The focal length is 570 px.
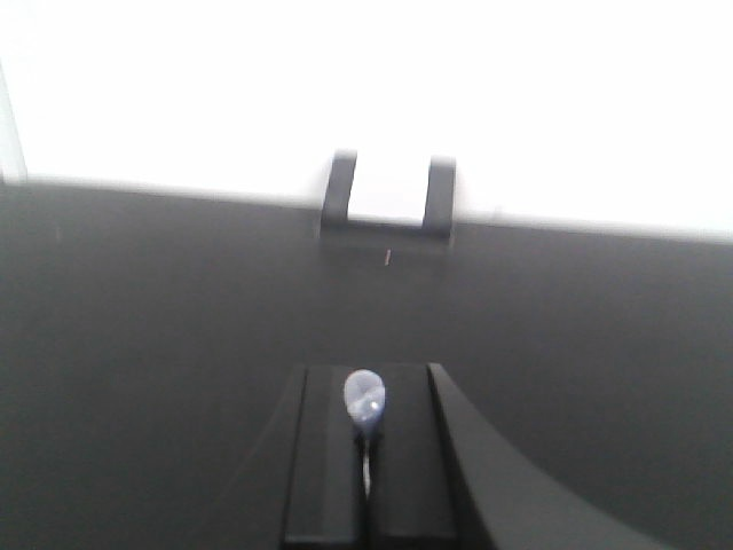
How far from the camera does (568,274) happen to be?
1.905 feet

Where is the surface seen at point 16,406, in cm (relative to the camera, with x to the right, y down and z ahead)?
(-23.6, 10.1, 38.6)

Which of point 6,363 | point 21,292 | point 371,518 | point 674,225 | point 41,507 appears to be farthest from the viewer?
point 674,225

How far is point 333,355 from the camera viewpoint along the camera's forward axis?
44.7 centimetres

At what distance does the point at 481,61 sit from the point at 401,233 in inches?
8.14

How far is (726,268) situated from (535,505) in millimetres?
637

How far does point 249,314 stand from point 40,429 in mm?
178

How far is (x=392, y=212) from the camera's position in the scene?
636 mm

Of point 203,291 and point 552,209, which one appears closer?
point 203,291

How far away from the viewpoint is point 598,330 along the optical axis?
19.29 inches

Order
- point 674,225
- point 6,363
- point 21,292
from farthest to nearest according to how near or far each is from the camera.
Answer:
point 674,225, point 21,292, point 6,363

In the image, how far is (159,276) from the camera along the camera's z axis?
1.811 feet

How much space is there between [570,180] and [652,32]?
6.73 inches

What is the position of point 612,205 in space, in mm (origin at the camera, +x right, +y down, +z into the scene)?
(291, -60, 671)

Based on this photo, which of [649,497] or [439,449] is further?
[649,497]

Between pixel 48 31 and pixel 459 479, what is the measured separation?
773 mm

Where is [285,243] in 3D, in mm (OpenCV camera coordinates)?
(-89, -15, 627)

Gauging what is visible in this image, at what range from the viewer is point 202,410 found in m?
0.386

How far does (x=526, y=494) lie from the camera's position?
0.075 metres

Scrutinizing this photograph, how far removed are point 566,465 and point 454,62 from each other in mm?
440

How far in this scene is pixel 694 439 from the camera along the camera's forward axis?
1.229 feet

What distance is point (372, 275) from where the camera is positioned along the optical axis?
0.567 meters

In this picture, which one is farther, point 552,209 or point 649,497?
point 552,209
